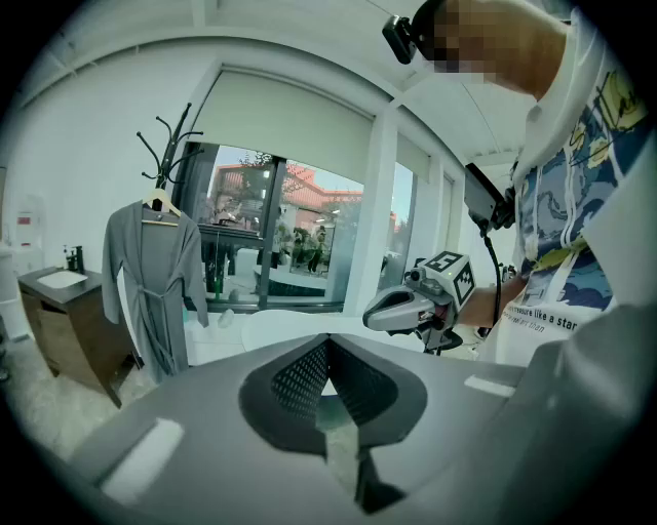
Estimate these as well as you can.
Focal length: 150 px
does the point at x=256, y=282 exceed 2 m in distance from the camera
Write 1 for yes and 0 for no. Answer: 0
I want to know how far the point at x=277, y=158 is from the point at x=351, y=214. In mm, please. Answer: 876 mm
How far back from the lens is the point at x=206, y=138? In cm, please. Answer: 77.1 cm
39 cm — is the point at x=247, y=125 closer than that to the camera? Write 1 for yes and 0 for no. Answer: 0
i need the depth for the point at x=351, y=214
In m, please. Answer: 1.558 m
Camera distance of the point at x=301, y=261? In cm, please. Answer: 148.0 cm
